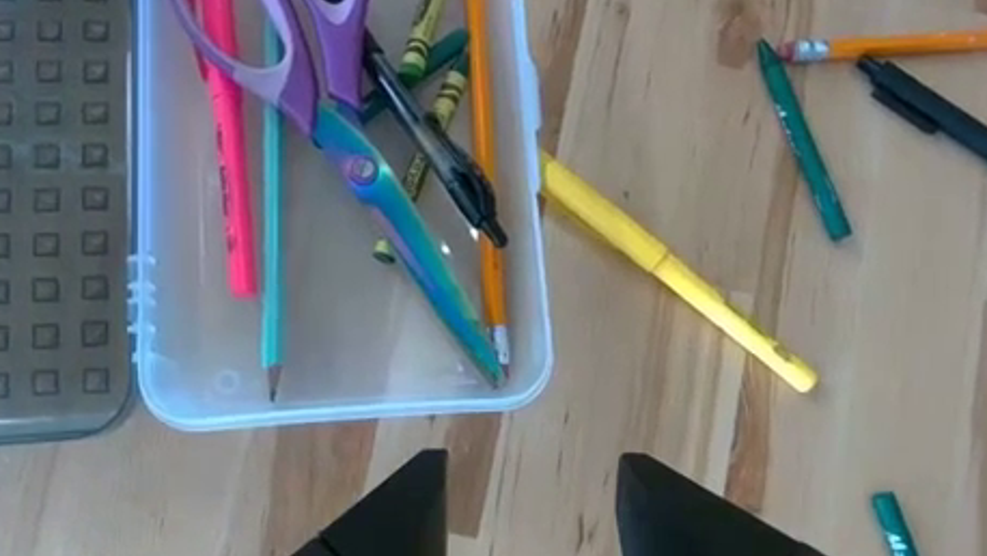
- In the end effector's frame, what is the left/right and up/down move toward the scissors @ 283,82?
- 8.0 cm left and 6.6 cm up
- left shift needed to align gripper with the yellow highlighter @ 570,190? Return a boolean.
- False
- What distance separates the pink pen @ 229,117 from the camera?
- 25.3 cm
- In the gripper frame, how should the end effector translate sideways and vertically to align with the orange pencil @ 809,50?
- 12.3 cm right and 8.1 cm up
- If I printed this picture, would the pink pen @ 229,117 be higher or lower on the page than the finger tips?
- Higher
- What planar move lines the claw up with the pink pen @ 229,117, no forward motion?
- 10.2 cm left and 5.5 cm up
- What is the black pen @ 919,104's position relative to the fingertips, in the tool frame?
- 16.7 cm right, 6.0 cm up and 20.4 cm forward
